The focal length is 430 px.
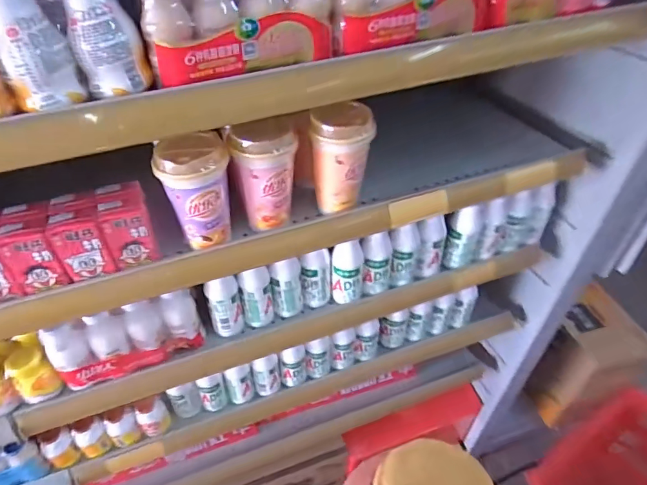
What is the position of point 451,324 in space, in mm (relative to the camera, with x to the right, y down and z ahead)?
(263, 169, 917)

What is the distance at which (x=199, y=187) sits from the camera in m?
0.465

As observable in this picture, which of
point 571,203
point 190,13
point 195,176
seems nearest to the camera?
point 190,13

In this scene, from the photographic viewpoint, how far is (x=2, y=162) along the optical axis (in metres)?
0.419

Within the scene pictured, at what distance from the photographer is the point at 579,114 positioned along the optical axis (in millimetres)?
741

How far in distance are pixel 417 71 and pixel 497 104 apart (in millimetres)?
453

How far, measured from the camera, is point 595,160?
0.695 metres

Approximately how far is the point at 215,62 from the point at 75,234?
23.6 cm

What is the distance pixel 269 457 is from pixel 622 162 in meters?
0.956

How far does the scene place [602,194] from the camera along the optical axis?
27.57 inches

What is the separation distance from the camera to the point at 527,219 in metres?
0.764

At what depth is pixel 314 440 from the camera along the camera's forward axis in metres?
1.097

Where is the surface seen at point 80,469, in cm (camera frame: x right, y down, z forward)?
(-41.0, 38.4, 70.6)

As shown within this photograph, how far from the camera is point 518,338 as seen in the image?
1016 millimetres

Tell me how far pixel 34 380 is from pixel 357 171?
20.13 inches

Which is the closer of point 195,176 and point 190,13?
point 190,13

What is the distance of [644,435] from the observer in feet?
4.124

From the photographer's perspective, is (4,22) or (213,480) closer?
(4,22)

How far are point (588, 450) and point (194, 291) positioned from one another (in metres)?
1.349

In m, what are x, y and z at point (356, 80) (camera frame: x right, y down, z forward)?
(0.034, -0.173, 0.466)

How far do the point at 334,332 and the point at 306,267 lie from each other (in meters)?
0.178

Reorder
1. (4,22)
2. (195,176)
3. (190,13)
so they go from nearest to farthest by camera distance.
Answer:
1. (4,22)
2. (190,13)
3. (195,176)

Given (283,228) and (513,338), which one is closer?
(283,228)
